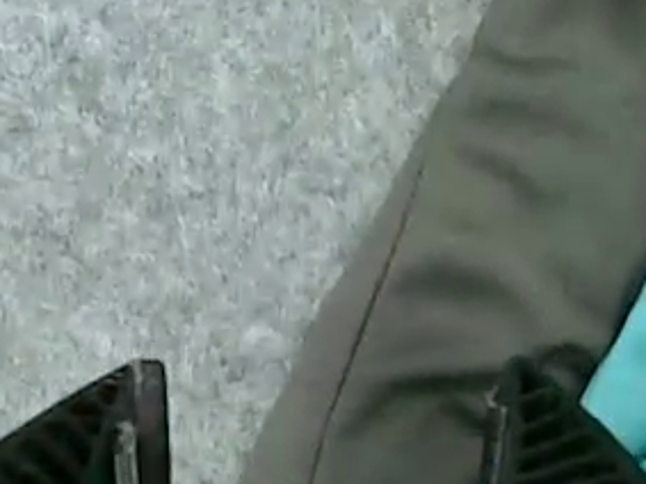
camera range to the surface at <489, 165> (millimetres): 192
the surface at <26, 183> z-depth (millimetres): 195
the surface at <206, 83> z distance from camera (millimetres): 195
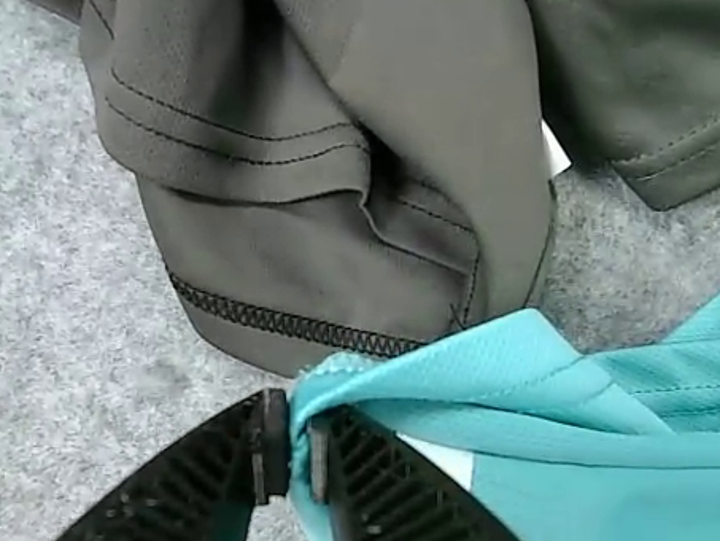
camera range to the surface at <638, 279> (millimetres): 188
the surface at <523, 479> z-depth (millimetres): 153
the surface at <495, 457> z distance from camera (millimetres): 155
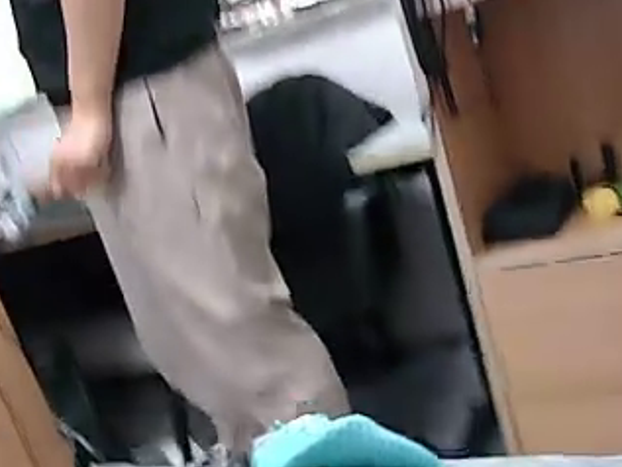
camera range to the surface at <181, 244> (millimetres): 868
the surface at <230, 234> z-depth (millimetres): 867
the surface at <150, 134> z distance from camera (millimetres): 840
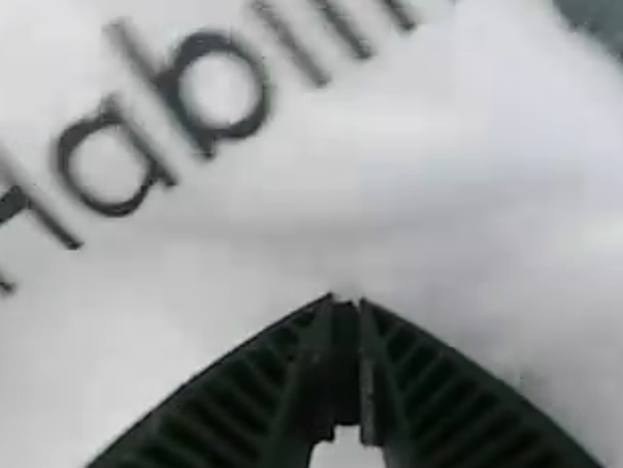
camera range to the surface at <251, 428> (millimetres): 107
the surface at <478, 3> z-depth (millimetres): 115
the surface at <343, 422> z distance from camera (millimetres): 128
